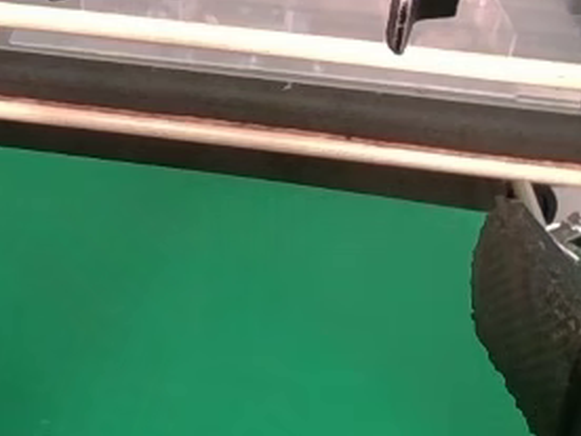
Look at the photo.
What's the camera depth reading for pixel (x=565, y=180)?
99.1cm
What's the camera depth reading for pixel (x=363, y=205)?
85.7cm
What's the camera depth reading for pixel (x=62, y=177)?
81.9cm
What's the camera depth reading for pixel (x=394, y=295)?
75.8cm
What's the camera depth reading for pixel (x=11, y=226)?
75.1cm
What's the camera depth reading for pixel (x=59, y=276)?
71.2cm
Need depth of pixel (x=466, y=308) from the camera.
75.7cm
